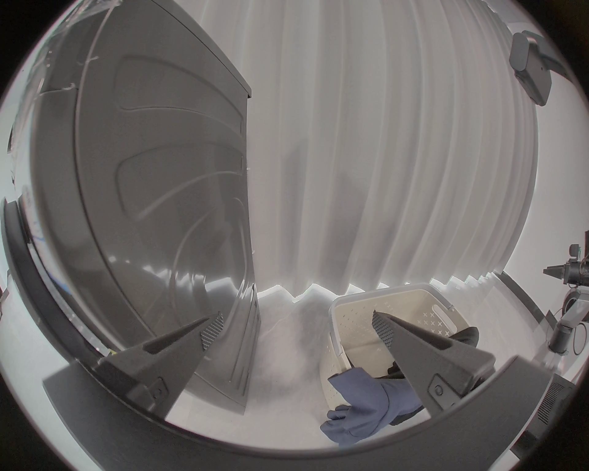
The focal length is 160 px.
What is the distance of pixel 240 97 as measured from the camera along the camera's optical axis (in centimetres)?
25.2

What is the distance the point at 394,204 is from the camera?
59.6cm

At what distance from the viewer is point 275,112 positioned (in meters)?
0.478

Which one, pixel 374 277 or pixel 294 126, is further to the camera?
pixel 374 277

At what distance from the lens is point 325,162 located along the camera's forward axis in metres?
0.552

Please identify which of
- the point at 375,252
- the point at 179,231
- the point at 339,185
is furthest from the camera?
the point at 375,252

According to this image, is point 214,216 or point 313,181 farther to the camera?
point 313,181

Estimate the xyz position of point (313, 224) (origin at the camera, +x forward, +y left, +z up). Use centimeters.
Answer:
(64.3, -7.5, 4.6)

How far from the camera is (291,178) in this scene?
0.562 metres

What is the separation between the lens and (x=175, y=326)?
13.3 centimetres

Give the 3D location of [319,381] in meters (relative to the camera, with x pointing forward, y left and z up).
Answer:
(0.442, -0.088, -0.521)

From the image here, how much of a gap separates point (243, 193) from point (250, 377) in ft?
1.938

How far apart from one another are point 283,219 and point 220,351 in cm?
51.7

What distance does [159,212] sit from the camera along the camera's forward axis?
0.380 feet

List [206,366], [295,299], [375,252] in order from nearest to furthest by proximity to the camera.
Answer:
[206,366], [375,252], [295,299]

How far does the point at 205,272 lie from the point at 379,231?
692mm

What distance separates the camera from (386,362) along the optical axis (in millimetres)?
468

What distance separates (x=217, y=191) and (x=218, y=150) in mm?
65

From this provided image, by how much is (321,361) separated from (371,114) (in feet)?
2.850

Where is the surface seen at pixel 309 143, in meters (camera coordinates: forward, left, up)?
(0.463, -0.049, 0.291)

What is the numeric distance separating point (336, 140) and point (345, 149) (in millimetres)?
49

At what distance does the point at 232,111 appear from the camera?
23.8 centimetres

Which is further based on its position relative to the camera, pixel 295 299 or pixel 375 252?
pixel 295 299
